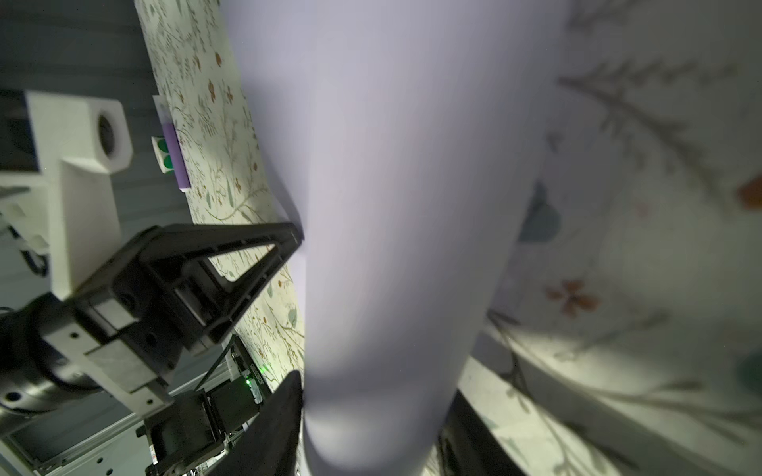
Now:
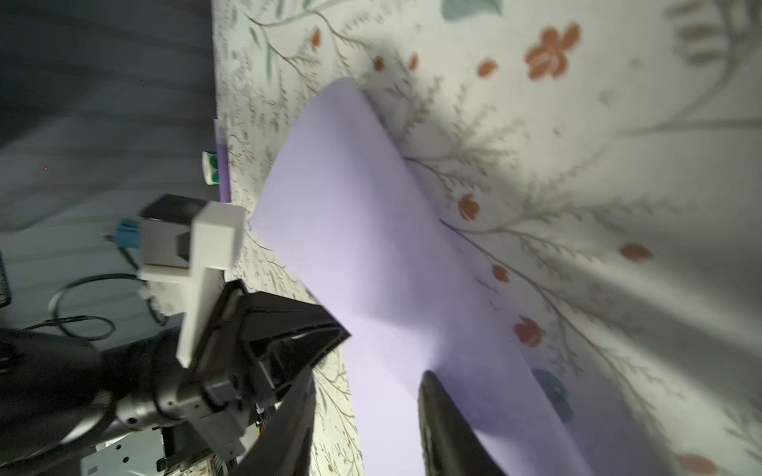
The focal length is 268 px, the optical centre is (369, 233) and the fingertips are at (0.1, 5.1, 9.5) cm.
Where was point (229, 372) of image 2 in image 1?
[115, 288]
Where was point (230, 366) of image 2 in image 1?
[117, 282]
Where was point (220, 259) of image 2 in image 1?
[80, 148]
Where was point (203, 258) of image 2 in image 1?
[52, 148]
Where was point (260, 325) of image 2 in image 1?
[168, 244]
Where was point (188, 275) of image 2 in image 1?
[39, 173]
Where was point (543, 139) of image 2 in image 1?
out of view
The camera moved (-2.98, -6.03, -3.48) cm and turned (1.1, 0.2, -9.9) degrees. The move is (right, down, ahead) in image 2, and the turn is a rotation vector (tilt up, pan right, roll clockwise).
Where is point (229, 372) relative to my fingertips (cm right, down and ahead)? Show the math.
Match in image 1: (115, 288)
Lens distortion: small
Without the rotation = (115, 288) rotated by (-1.1, -0.2, 9.9) degrees = (106, 249)
Disparity in x = 106 − 229 = -123 px
Pixels from centre = 106 − 369 = -263 px
Depth = (focal length × move right − pixels from centre × move ahead) / disparity = (268 × (-2.98) − (-263) × (-3.48)) / (-123) = (-798.64 − 915.24) / (-123) = -1713.88 / (-123) = 13.9 cm
Right of the camera ≈ -7.3 cm
Down from the camera ≈ 6.7 cm
Offset = (right, down, depth) − fingertips = (-7.3, 6.7, 13.9) − (0.1, 5.1, 9.5) = (-7.4, 1.6, 4.4) cm
Between the fingers? no
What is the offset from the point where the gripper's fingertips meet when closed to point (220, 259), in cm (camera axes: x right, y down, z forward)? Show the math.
Match in image 1: (80, 148)
Lens distortion: small
Without the rotation = (80, 148) rotated by (-1.1, -0.2, 9.9) degrees = (99, 105)
Disparity in y = 105 − 259 = -154 px
Pixels from centre = 105 − 233 = -128 px
Depth = (focal length × move down − pixels from centre × move ahead) / disparity = (268 × (-6.03) − (-128) × (-3.48)) / (-154) = (-1616.04 − 445.44) / (-154) = -2061.48 / (-154) = 13.4 cm
Right of the camera = (x − centre x) × depth / focal length = (220 − 369) × 13.4 / 268 = -7.5 cm
Down from the camera = (y − centre y) × depth / focal length = (259 − 233) × 13.4 / 268 = 1.3 cm
Offset = (right, down, depth) − fingertips = (-7.5, 1.3, 13.4) − (0.1, 5.1, 9.5) = (-7.6, -3.8, 3.9) cm
Between the fingers? no
